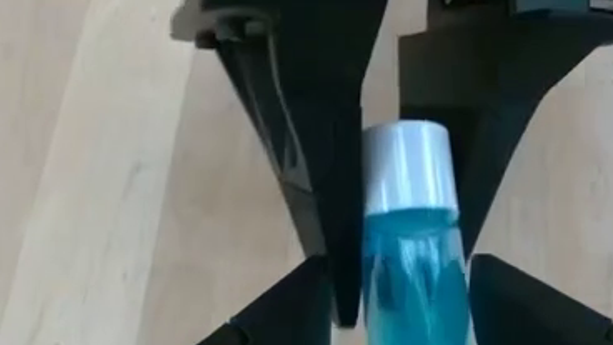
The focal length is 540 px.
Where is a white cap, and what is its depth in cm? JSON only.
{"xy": [408, 179], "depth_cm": 10.9}
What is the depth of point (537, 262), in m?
0.191
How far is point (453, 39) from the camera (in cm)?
12.9
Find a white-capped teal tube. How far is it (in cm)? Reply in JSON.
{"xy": [417, 312], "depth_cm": 10.1}
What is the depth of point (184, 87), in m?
0.207
